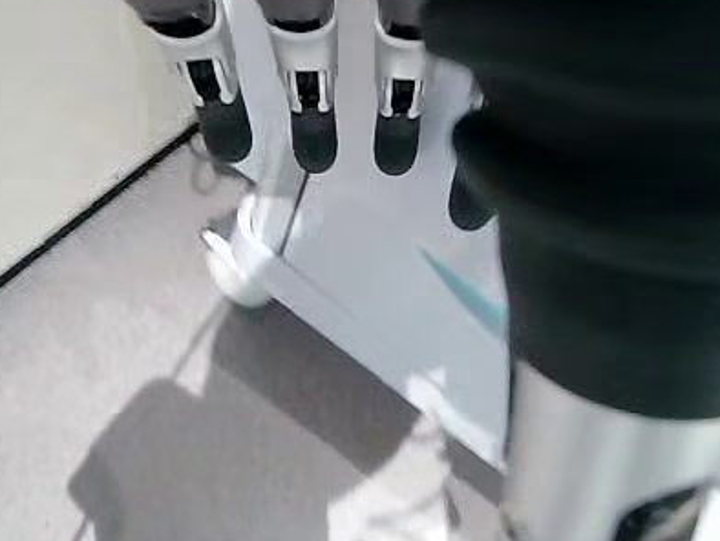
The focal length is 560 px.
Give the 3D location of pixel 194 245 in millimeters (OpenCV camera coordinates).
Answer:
(-206, -31, 691)

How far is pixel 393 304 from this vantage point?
1.420ft

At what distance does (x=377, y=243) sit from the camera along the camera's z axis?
39.4 centimetres

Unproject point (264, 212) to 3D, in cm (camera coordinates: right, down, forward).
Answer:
(-8.1, -4.8, 46.4)

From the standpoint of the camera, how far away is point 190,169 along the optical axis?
723mm

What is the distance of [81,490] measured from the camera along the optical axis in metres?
0.56

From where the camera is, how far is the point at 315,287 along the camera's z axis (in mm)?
489

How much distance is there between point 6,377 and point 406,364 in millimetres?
425

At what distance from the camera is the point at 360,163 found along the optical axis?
35.2 cm

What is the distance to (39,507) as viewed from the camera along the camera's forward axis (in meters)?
0.55

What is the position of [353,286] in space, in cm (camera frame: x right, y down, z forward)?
(-0.6, 1.2, 44.9)

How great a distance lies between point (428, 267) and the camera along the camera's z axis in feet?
1.24

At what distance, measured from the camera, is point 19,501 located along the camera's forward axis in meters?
0.54
